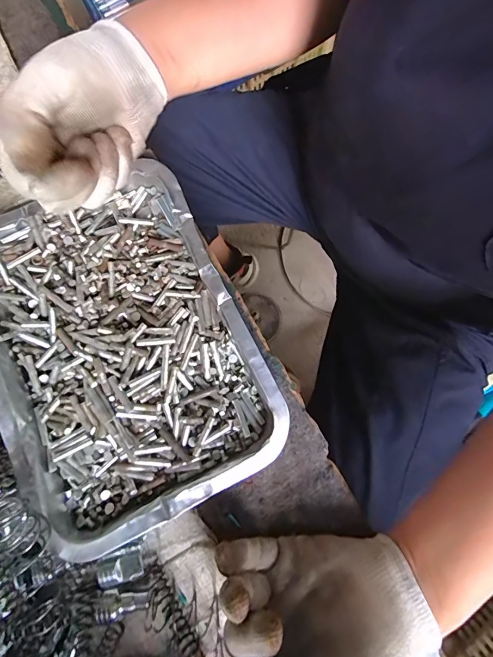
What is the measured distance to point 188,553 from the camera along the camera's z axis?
11.51 inches

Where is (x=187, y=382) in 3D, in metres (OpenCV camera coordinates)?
(-0.044, 0.037, 0.283)

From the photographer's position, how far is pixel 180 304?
0.28 m

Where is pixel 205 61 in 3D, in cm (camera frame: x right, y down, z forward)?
(-3.0, -19.5, 24.4)

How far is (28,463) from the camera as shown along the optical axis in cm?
26.3

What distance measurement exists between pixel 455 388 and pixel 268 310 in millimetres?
509

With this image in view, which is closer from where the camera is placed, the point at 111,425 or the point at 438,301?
the point at 111,425

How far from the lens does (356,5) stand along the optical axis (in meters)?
0.21

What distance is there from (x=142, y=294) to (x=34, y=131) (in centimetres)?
13.9

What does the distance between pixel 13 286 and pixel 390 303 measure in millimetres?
371

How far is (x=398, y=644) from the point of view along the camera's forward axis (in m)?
0.23

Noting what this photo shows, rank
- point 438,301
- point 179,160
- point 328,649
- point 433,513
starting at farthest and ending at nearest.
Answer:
point 179,160 → point 438,301 → point 433,513 → point 328,649

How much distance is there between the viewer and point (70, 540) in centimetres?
26.0

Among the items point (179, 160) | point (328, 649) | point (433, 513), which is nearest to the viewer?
point (328, 649)

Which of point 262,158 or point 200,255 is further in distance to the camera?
point 262,158

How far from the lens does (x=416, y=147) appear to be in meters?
0.21

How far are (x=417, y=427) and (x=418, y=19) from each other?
34.7 cm

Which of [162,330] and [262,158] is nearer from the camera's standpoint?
[162,330]

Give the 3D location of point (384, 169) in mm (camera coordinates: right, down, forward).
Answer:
(93, -109, 238)

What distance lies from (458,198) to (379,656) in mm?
259

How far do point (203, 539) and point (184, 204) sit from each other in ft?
0.82

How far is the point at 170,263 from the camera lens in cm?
28.7

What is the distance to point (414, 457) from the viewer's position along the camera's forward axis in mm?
388
